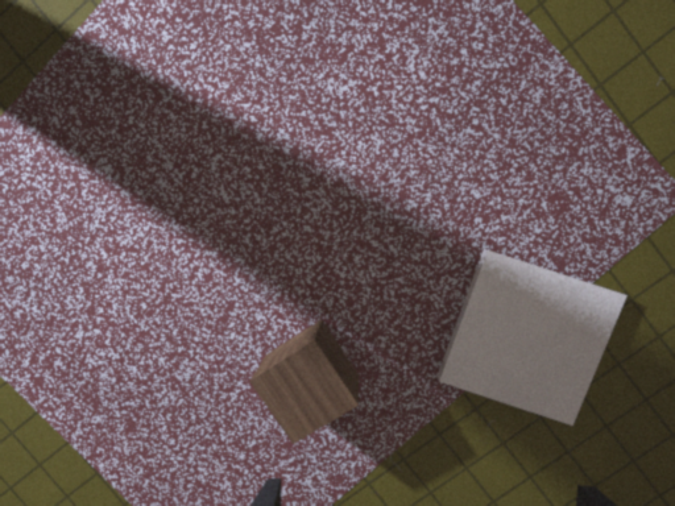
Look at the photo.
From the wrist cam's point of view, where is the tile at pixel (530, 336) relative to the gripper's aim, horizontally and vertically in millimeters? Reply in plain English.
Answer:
68 millimetres to the right and 6 millimetres up in the end effector's frame.
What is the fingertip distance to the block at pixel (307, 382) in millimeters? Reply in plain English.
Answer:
That's about 87 millimetres.
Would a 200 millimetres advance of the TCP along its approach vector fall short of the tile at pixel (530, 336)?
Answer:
nope
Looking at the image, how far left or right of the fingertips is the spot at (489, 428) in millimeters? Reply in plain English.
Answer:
53 millimetres to the right to line up with the spot at (489, 428).
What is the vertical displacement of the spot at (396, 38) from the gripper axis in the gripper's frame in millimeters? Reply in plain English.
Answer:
148 millimetres up.
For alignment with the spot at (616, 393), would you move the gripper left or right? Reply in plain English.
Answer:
My answer: right.
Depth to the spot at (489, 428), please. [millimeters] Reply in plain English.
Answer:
The camera is 222 millimetres from the spot at (489, 428).
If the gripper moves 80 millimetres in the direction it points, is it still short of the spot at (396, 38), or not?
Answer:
yep
